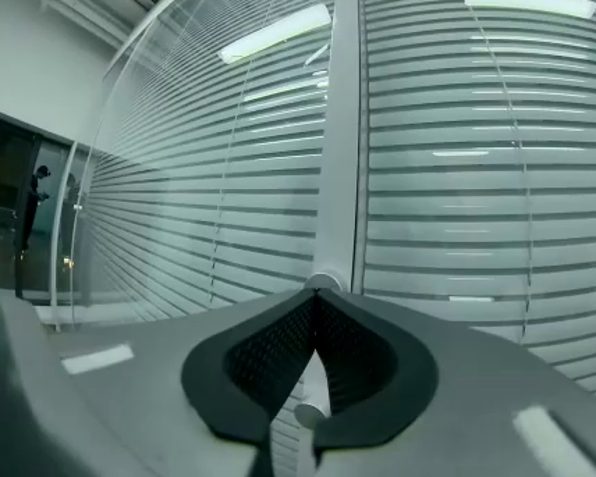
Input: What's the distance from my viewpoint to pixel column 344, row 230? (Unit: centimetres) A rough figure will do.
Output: 16 centimetres
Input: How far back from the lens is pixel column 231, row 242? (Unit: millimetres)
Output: 265 millimetres
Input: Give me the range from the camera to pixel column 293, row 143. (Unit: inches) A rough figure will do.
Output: 9 inches
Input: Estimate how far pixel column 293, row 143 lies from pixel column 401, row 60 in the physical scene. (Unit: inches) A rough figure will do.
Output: 6 inches
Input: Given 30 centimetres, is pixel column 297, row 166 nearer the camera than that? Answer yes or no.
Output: yes
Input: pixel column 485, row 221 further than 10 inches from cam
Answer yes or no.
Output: no
